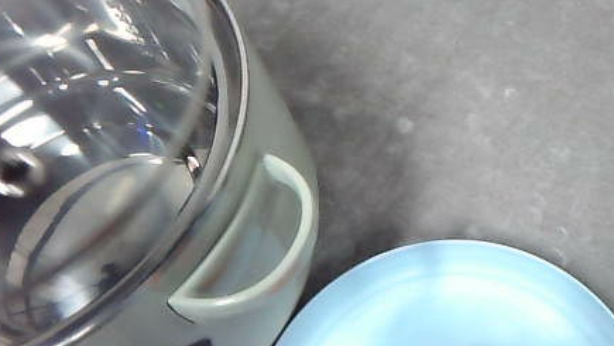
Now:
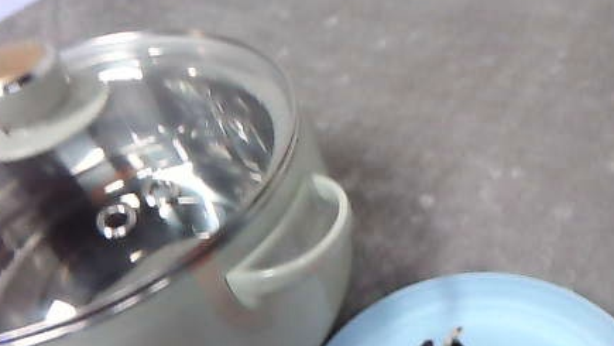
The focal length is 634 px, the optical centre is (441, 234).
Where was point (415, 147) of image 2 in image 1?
[392, 48]
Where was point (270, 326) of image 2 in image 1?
[227, 334]
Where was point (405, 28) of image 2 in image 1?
out of view
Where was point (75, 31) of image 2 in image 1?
out of view
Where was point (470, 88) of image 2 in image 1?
out of view
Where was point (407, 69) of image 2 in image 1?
out of view
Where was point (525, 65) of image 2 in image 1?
out of view
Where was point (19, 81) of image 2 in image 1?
out of view
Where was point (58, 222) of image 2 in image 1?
out of view
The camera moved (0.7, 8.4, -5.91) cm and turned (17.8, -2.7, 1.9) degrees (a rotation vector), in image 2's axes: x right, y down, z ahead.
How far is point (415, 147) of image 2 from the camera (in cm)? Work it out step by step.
Same point in image 1: (392, 48)
Lens distortion: small
With the camera's turn undone = (392, 48) rotated by (-17.8, 2.7, -1.9) degrees = (421, 251)
Parallax in y = 251 − 147 = 104 px
Pixels from centre = 251 − 234 = 17 px
Depth = (focal length × move down − pixels from centre × move ahead) ÷ parallax = (634 × 8.4 − 17 × (-5.91)) ÷ 104 = (5325.6 − (-100.47)) ÷ 104 = 5426.07 ÷ 104 = 52.2 cm
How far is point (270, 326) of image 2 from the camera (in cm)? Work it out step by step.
Same point in image 1: (227, 334)
Lens distortion: small
With the camera's turn undone = (227, 334) rotated by (-17.8, 2.7, -1.9) degrees = (246, 558)
Parallax in y = 558 − 326 = 232 px
Pixels from centre = 558 − 234 = 324 px
Depth = (focal length × move down − pixels from centre × move ahead) ÷ parallax = (634 × 8.4 − 324 × (-5.91)) ÷ 232 = (5325.6 − (-1914.84)) ÷ 232 = 7240.44 ÷ 232 = 31.2 cm
